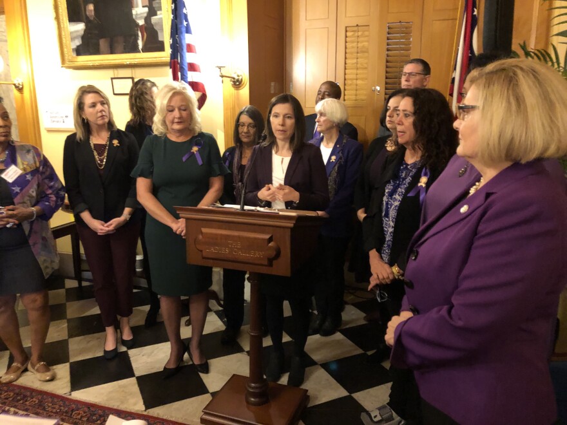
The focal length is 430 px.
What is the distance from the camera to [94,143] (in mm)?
2701

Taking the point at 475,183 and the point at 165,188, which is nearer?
the point at 475,183

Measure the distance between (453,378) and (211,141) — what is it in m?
1.78

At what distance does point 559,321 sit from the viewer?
2.12 m

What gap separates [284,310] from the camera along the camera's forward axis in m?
3.51

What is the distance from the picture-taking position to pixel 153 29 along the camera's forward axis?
3.78m

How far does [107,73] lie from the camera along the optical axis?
409 centimetres

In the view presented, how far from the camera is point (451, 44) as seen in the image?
385cm

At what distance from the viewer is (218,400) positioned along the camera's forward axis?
2.11 meters

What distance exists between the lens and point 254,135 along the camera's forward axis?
297 cm

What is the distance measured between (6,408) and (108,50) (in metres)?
3.10

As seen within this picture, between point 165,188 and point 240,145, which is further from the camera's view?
point 240,145

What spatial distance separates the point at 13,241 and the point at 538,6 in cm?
357

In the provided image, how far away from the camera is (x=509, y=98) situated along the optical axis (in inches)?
38.8

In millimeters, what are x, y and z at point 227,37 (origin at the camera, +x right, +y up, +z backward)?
(-467, 1472, -3641)

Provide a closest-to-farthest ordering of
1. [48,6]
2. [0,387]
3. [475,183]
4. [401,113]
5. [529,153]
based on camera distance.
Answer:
[529,153] → [475,183] → [401,113] → [0,387] → [48,6]

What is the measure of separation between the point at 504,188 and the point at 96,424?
6.94 feet

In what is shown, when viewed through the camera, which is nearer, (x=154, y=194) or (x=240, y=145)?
(x=154, y=194)

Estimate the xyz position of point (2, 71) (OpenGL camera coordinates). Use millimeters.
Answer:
(-3166, 1589, -4898)

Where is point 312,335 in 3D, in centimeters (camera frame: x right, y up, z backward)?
(20, -87, -307)

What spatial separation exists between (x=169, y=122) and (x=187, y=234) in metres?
0.81

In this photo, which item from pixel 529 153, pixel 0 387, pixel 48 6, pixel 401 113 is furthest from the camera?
pixel 48 6

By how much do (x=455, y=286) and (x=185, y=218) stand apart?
3.71 feet
